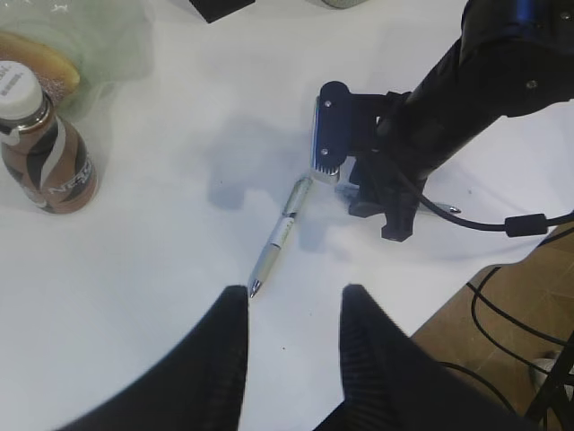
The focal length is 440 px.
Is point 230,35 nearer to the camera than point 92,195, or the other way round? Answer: point 92,195
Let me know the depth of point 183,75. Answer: 48.1 cm
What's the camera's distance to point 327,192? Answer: 47.5 cm
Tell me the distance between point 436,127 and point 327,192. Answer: 18.7 cm
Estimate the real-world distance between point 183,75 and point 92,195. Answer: 16.5 cm
